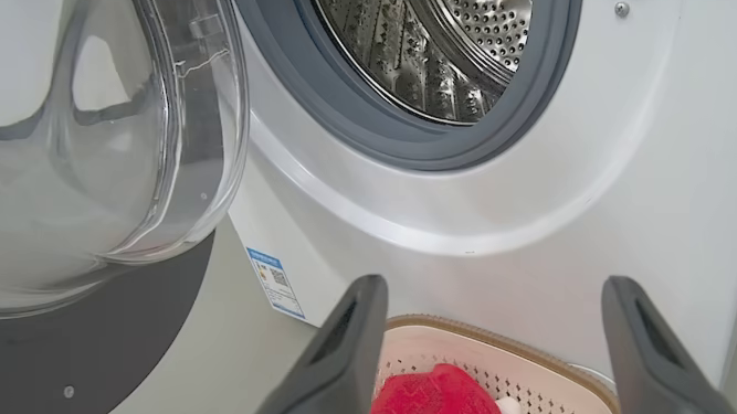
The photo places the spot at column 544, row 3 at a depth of 34.3 centimeters.
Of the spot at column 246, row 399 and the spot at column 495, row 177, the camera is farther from the spot at column 246, row 399.
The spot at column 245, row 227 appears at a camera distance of 72.9 centimeters.
